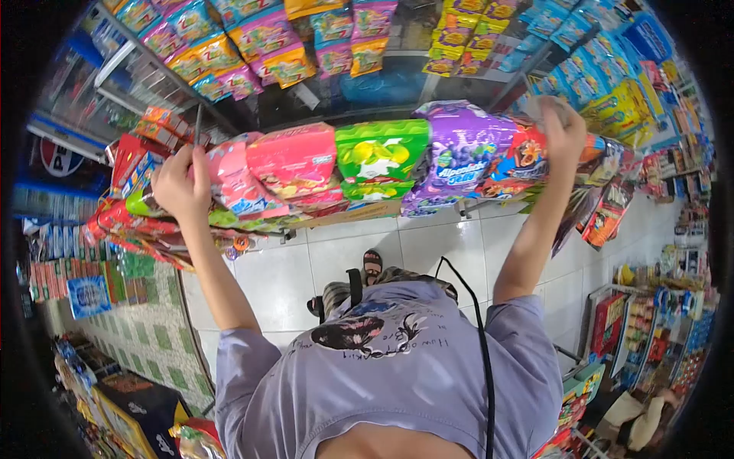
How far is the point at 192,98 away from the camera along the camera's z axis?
463 millimetres

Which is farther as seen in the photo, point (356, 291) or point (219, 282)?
point (356, 291)

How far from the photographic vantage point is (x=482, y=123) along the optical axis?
0.204m

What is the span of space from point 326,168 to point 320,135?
0.036m

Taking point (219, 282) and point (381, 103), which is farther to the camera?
point (381, 103)

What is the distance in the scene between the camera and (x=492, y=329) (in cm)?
23.6

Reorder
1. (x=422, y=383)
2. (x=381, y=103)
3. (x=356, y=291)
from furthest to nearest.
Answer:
(x=381, y=103), (x=356, y=291), (x=422, y=383)

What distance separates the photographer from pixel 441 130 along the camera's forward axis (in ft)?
0.679

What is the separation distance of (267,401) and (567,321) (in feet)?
6.680

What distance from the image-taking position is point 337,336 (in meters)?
0.218

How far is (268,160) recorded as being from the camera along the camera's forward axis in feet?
0.673

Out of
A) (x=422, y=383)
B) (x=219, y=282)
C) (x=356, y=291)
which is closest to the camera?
(x=422, y=383)

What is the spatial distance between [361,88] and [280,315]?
4.061 ft

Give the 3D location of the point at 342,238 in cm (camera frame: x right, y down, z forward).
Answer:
(-15.0, 3.2, 126.6)

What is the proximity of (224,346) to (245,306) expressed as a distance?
70 mm

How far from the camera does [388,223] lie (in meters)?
1.283

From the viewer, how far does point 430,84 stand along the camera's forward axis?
2.225ft

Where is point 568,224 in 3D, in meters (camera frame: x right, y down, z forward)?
(0.462, -0.021, 0.403)

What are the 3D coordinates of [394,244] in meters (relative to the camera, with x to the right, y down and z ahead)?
(0.125, 0.060, 1.250)

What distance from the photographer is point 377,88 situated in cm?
76.1

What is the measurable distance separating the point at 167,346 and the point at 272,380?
1.999 metres

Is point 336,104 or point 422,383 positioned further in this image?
point 336,104

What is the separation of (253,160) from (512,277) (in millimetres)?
362
